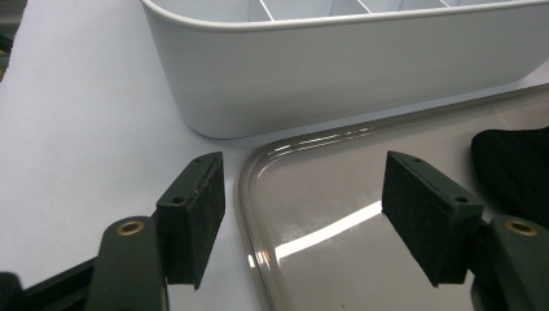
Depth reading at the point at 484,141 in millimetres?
~180 millimeters.

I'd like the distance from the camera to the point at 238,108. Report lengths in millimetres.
~145 millimeters.

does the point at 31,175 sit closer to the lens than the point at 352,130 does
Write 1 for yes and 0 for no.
1

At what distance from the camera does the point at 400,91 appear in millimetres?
~182 millimeters.

